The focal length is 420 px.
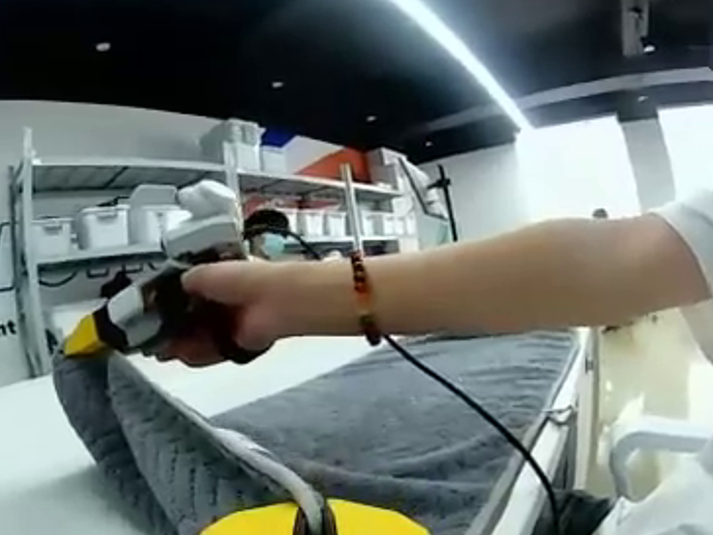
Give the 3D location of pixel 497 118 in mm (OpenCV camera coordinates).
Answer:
(1920, -2012, 5134)

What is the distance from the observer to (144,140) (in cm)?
297.7

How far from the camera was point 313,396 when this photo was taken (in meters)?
0.467

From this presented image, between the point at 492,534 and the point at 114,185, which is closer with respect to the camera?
the point at 492,534

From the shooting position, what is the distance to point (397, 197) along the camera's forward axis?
16.424 ft

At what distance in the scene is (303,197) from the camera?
13.971ft

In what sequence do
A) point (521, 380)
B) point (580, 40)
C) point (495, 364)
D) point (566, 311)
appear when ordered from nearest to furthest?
1. point (566, 311)
2. point (521, 380)
3. point (495, 364)
4. point (580, 40)

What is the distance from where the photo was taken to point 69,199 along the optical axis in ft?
7.665

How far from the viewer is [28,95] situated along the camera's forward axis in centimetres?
214.1

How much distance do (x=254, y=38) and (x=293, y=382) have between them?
2.907 m

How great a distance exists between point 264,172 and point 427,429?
3.170 meters

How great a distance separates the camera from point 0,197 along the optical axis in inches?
77.19

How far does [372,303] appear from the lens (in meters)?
0.278

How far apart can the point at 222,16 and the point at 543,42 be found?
2957 millimetres

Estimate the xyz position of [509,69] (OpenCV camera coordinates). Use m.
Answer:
(1.680, -2.143, 3.915)

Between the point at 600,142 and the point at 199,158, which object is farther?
the point at 600,142

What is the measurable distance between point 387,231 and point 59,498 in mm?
4548

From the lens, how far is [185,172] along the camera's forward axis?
2.736m

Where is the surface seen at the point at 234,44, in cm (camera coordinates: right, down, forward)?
(-83.9, -168.2, 268.1)

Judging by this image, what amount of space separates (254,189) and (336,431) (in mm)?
3426

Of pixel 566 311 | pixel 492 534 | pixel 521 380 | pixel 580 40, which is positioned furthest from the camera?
pixel 580 40

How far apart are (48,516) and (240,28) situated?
3.064 metres

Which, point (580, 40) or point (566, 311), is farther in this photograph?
point (580, 40)
